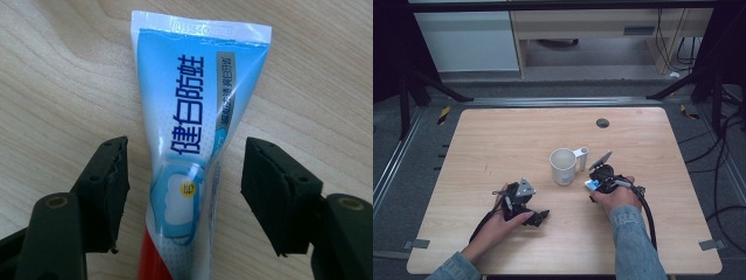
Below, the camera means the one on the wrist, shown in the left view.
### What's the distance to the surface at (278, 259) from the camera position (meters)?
approx. 0.135 metres

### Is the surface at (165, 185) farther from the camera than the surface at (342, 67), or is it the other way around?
the surface at (342, 67)

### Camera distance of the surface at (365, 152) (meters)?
approx. 0.141 metres

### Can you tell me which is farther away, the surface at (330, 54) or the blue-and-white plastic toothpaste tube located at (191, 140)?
the surface at (330, 54)

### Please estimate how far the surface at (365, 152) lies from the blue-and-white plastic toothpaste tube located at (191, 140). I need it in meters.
approx. 0.113 metres

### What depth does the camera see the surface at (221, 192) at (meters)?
approx. 0.129 metres

